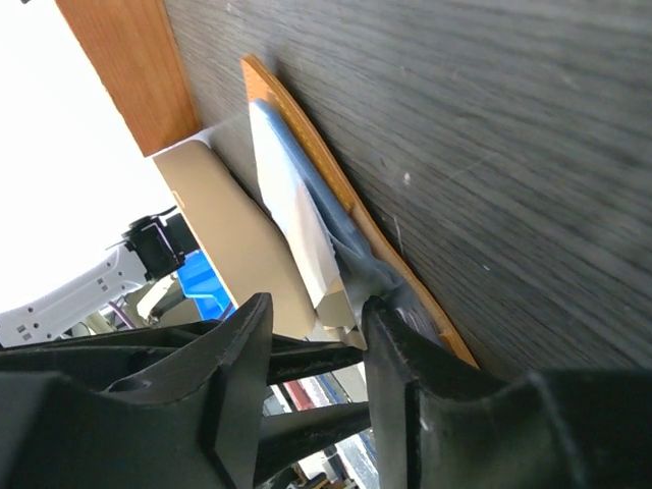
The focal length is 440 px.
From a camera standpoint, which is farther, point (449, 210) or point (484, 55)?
point (449, 210)

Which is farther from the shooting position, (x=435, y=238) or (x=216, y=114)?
(x=216, y=114)

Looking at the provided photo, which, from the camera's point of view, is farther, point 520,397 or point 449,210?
point 449,210

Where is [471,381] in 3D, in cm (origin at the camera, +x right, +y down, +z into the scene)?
(2.5, 2.3, 7.5)

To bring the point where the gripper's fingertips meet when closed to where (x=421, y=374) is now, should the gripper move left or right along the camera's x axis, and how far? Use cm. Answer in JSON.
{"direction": "right", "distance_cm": 2.1}

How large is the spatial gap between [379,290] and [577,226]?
0.07m

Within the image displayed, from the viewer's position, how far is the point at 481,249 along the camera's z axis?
86 mm

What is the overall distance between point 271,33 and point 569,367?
0.11 m

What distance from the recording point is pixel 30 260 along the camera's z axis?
947 millimetres

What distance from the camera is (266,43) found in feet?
0.43

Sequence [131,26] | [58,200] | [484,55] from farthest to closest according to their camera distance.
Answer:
[58,200], [131,26], [484,55]

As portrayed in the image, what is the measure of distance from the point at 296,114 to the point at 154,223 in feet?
1.88

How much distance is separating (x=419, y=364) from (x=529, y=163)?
42 millimetres

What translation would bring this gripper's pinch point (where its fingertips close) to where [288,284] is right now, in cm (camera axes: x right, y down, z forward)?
(-1.8, 0.4, 11.0)

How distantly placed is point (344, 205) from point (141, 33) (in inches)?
7.41

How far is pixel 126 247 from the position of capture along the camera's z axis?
59.7cm

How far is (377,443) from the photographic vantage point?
114mm

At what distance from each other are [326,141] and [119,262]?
529mm

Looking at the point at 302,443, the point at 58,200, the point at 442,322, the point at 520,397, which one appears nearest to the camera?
the point at 520,397

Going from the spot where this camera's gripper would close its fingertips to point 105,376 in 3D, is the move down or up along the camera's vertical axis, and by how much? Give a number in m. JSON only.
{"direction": "down", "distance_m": 0.018}

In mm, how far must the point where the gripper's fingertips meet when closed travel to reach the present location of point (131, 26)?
188

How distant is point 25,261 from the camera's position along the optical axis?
0.95 m

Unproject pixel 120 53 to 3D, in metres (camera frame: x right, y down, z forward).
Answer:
(-0.113, -0.105, 0.242)

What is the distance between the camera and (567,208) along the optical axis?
62 mm

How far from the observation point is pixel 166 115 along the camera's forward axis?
0.30 metres

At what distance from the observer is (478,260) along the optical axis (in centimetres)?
8.9

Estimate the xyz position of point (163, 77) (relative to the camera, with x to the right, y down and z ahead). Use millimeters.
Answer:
(-100, -103, 272)
